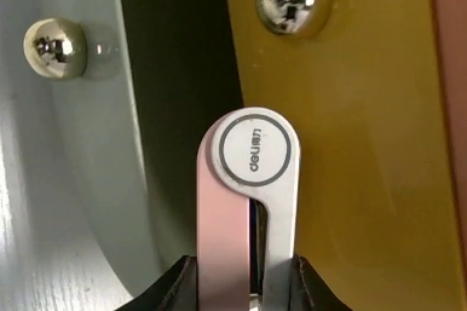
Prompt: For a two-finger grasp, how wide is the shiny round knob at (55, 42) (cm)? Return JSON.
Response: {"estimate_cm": 2.2}

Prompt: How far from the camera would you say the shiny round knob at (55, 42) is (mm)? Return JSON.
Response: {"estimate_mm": 168}

